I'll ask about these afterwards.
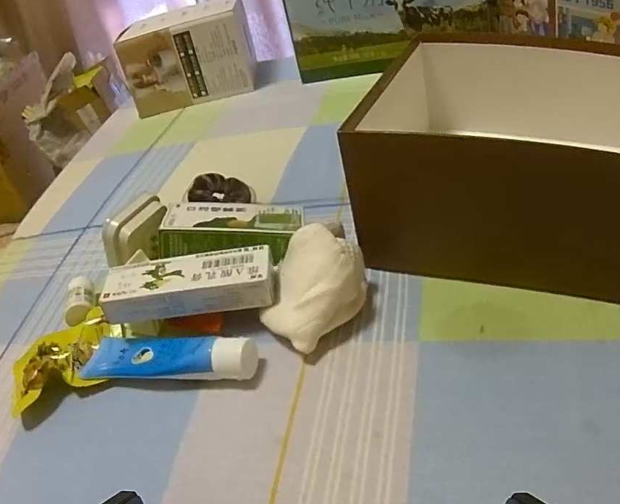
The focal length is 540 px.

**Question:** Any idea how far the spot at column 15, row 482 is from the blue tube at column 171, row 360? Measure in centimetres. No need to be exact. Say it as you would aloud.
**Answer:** Fifteen centimetres

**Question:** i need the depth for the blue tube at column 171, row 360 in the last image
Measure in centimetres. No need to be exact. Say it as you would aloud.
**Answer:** Thirty-seven centimetres

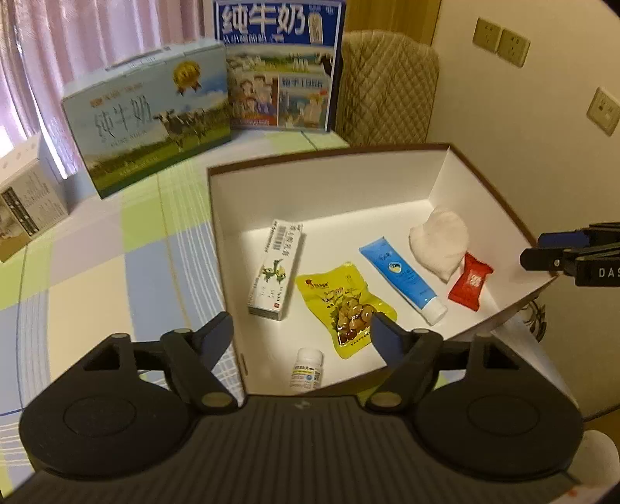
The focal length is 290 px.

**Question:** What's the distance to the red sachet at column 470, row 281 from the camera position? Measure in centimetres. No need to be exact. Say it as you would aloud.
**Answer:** Thirty-three centimetres

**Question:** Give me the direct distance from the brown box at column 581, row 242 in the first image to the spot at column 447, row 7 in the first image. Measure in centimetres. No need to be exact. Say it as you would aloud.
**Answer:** Forty-nine centimetres

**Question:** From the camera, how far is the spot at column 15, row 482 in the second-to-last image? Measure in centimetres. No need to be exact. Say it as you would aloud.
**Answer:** Thirty-three centimetres

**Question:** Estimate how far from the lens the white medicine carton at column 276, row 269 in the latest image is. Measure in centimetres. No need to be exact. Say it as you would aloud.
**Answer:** Thirty-three centimetres

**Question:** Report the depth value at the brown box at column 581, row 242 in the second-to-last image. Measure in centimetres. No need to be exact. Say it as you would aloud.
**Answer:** Thirty-three centimetres

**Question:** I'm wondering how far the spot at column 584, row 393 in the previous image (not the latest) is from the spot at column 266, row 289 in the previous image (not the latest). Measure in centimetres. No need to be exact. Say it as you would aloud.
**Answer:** Twenty-two centimetres

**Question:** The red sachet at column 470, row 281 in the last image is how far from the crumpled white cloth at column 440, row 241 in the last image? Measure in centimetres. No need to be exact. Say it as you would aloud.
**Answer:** Seven centimetres

